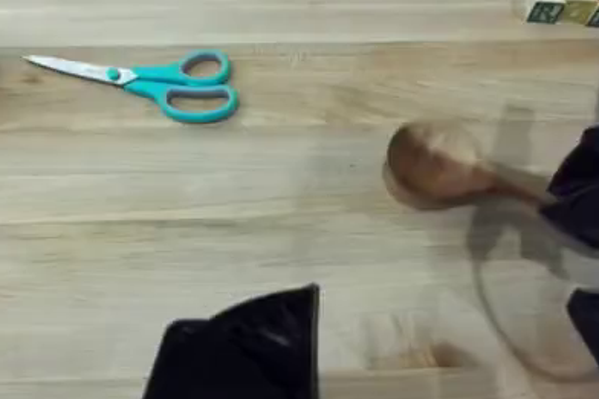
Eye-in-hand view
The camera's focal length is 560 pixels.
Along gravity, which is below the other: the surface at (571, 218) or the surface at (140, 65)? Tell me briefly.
The one that's lower is the surface at (140, 65).

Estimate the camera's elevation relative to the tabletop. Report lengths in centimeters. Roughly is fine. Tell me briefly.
The camera is 47 cm above the tabletop.

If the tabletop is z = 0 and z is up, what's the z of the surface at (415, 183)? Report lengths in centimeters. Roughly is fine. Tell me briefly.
Measured up from the tabletop, the surface at (415, 183) is at 4 cm.

